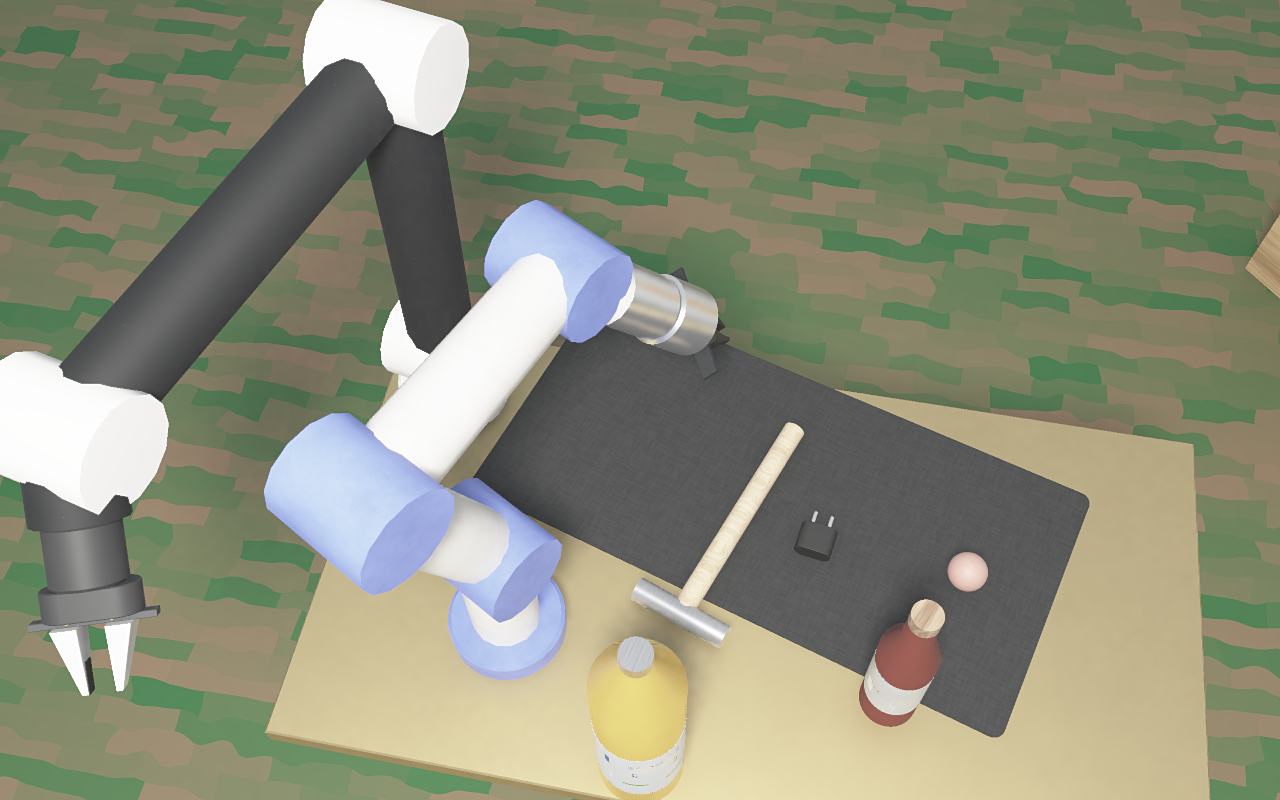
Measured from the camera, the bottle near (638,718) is 1.03 meters away.
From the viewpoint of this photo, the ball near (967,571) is 1.32 meters away.
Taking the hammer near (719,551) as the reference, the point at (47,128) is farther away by 1.47 meters.
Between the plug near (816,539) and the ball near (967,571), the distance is 0.16 meters.
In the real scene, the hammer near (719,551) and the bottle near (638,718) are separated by 0.35 meters, point to point.
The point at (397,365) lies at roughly 1.40 meters from the camera.
